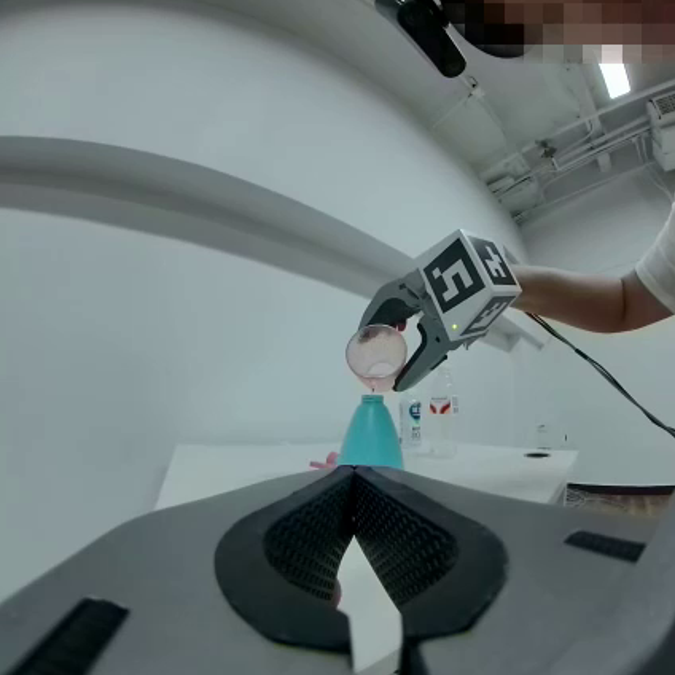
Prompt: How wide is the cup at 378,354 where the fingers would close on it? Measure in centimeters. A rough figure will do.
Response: 8 cm

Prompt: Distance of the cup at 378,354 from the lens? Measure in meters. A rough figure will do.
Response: 0.31 m

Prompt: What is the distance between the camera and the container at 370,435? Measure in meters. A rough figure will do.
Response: 0.24 m

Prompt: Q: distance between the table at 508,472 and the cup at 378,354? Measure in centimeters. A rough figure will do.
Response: 37 cm

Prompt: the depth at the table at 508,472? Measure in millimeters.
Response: 397 mm

